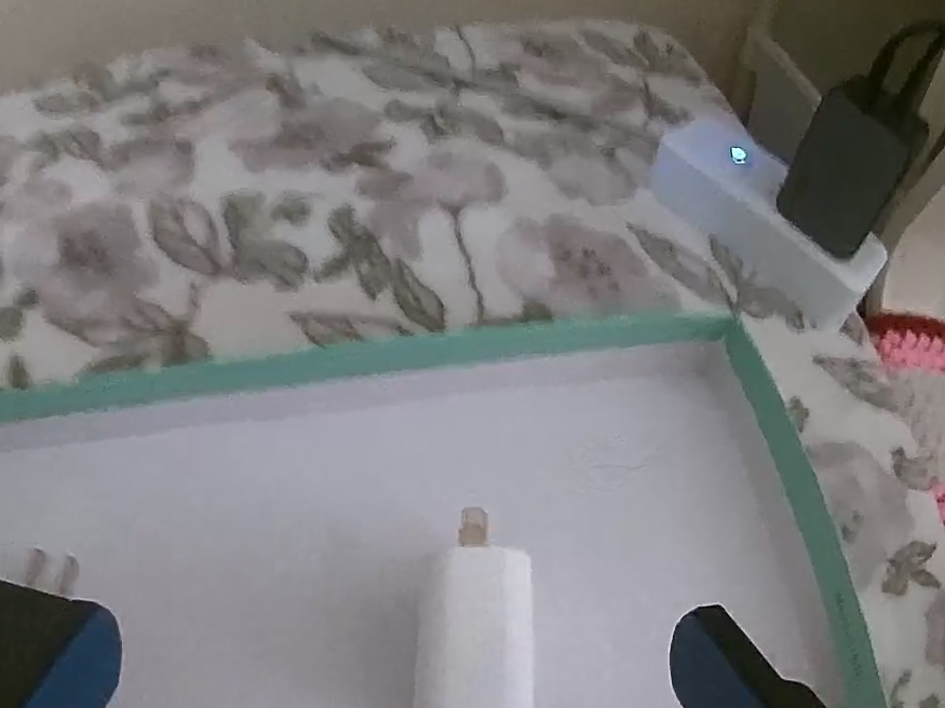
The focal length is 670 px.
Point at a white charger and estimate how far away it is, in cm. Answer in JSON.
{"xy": [473, 640], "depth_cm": 14.0}
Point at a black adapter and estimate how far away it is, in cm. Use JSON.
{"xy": [849, 181], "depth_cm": 19.8}
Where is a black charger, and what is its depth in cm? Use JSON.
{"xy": [7, 613], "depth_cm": 15.9}
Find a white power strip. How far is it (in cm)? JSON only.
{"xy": [757, 203], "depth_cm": 24.2}
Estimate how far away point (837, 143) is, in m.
0.19
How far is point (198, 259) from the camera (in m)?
0.27
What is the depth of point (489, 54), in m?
0.35
